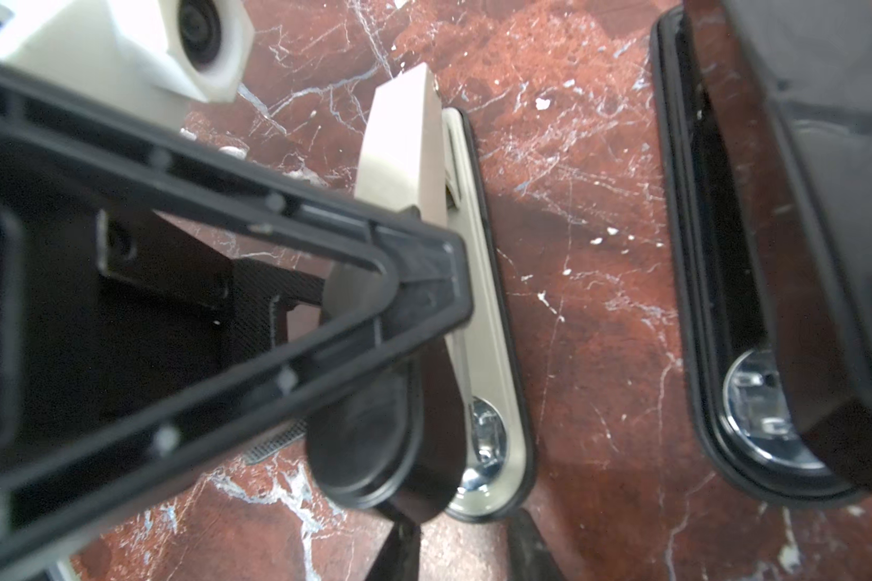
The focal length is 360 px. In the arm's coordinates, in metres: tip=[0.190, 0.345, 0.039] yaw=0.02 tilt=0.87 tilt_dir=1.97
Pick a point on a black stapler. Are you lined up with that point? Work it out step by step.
Black stapler: at (844, 263)
Where the gripper would land if lowered straight down: (481, 511)
Offset right in the image ~ 0.077 m
Offset up in the image ~ 0.041 m
Image right, in the arm's axes = (cos(yaw), sin(yaw)) = (cos(0.02), sin(0.02)) = (1.000, 0.020)
Image up, in the arm's axes = (-sin(yaw), cos(yaw)) = (-0.020, 1.000)
Move = offset right * image right + offset up * image up = 0.077 * (1.000, 0.020) + 0.041 * (-0.020, 1.000) = (0.076, 0.043) m
New position = tip + move = (0.190, 0.345) + (0.076, 0.043) = (0.266, 0.388) m
Length of the move = sqrt(0.076**2 + 0.043**2) = 0.087 m
Lined up (within 0.02 m)? 0.087 >= 0.02, so no
